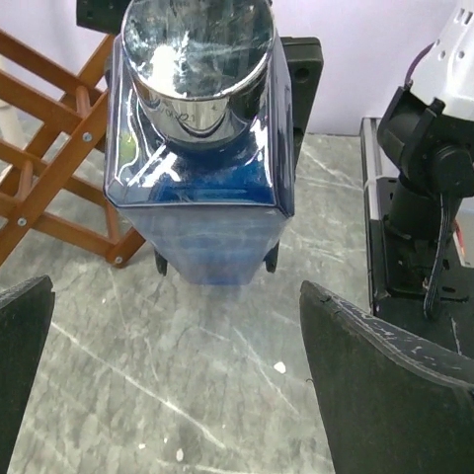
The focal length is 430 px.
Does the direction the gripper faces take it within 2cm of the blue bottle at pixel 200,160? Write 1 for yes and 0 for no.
0
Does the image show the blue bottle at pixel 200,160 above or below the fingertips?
above
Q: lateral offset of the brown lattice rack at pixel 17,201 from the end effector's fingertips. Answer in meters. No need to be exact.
0.16m to the left
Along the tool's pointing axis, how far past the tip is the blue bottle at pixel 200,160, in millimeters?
approximately 12mm
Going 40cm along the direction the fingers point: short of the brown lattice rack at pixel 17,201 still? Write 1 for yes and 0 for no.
0
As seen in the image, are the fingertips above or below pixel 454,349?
above
